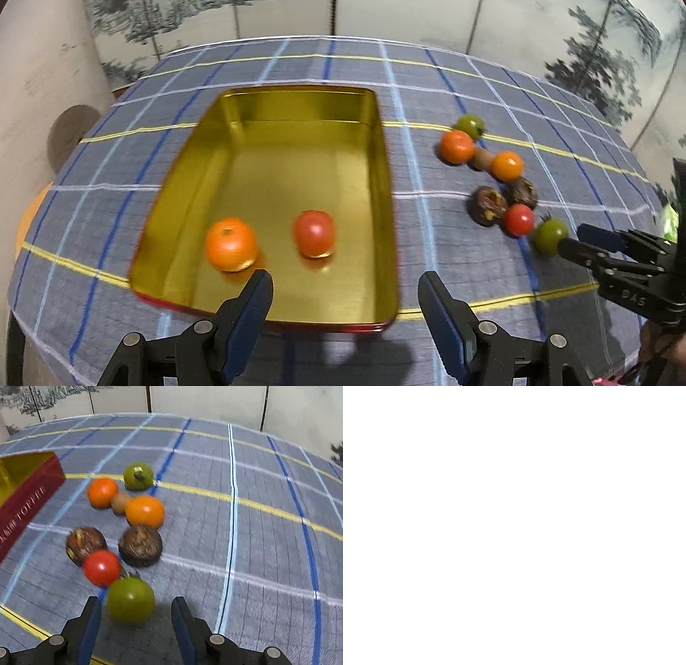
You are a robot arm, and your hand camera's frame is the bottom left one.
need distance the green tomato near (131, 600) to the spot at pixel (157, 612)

~69 millimeters.

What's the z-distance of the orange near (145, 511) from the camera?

~189 millimeters.

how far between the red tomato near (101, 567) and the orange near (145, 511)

~69 millimeters.

